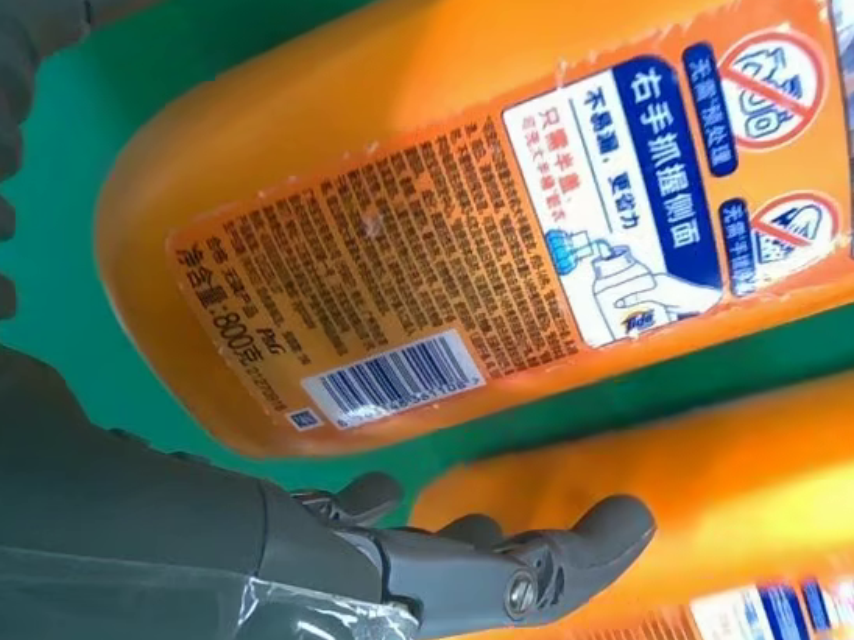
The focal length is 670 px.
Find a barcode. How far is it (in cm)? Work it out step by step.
Position in the image: (424, 371)
Edges: (318, 407), (469, 357)
Span in pixels = √((469 - 318)² + (407 - 357)²) = 159 px
True span ≈ 3.2 cm
Depth = focal length · true span / span in pixels = 670 · 3.2 / 159 = 13.5 cm
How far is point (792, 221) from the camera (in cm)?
11.0
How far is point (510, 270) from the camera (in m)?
0.115
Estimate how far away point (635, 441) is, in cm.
18.9
